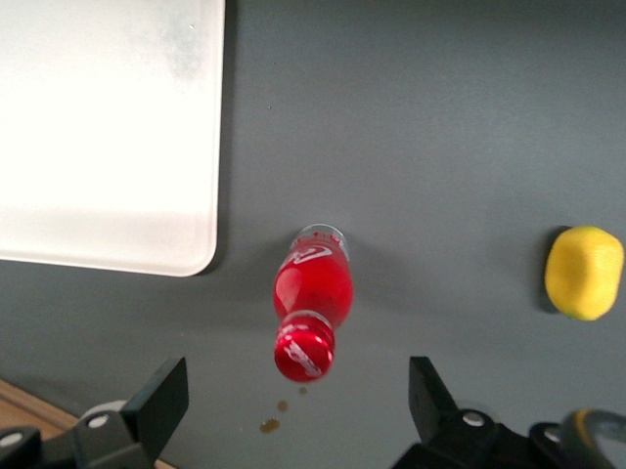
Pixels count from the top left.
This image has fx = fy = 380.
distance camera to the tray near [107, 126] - 33.0 cm
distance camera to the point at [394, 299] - 35.9 cm
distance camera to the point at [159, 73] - 32.0 cm
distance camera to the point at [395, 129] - 32.6 cm
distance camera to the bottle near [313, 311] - 18.8 cm
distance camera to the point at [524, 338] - 36.5 cm
